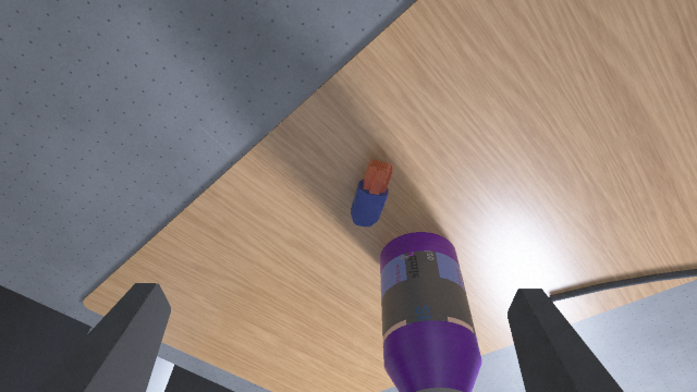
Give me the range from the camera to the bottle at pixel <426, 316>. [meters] Roughly 0.19 m from the viewpoint.
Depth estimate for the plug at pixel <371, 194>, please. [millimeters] Roughly 198 mm.
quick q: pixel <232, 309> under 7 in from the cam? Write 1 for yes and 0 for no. 0
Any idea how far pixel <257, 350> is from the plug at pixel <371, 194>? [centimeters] Roughly 21 cm.
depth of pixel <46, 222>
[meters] Looks like 0.24 m.
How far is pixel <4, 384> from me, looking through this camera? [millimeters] 440 mm or so.
